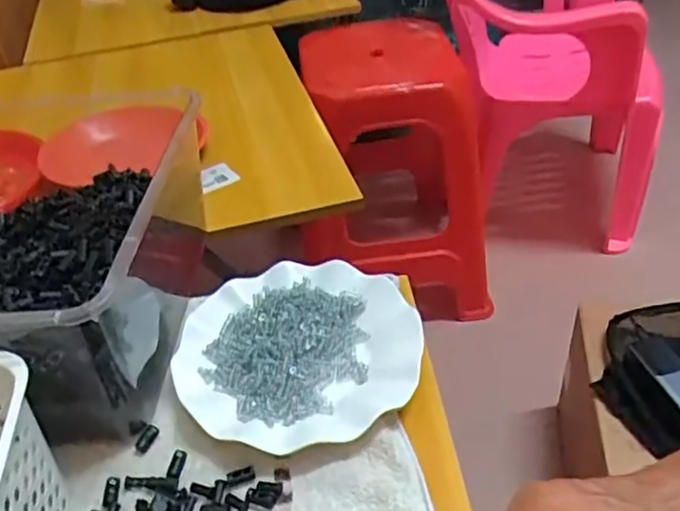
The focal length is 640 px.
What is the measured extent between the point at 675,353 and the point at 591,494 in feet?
1.970

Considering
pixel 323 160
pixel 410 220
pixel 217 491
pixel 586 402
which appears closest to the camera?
pixel 217 491

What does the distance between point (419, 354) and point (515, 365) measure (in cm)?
79.4

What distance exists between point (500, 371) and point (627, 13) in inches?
25.91

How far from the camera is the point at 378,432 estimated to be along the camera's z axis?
43.0 centimetres

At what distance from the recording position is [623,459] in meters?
0.710

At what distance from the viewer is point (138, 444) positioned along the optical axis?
0.445 metres

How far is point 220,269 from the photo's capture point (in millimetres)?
1148

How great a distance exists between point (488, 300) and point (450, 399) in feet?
0.702

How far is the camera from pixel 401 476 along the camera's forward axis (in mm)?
411

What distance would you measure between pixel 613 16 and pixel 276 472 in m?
0.951

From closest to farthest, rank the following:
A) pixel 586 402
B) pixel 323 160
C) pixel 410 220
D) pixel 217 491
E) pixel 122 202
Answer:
pixel 217 491, pixel 122 202, pixel 323 160, pixel 586 402, pixel 410 220

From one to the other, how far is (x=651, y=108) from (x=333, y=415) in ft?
3.514

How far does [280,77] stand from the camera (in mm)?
878

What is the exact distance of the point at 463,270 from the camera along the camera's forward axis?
3.883 ft

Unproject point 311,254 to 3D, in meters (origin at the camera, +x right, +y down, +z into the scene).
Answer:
(-0.049, -0.002, 1.129)

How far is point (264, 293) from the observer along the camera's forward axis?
1.757ft

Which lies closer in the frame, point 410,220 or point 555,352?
point 555,352

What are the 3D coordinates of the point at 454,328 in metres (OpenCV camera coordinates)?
(0.215, 0.137, 1.204)

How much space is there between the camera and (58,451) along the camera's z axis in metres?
0.445

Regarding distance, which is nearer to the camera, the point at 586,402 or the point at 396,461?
the point at 396,461

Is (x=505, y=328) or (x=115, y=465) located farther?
(x=505, y=328)

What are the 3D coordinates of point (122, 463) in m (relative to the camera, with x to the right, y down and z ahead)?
(-0.147, 0.142, 0.436)
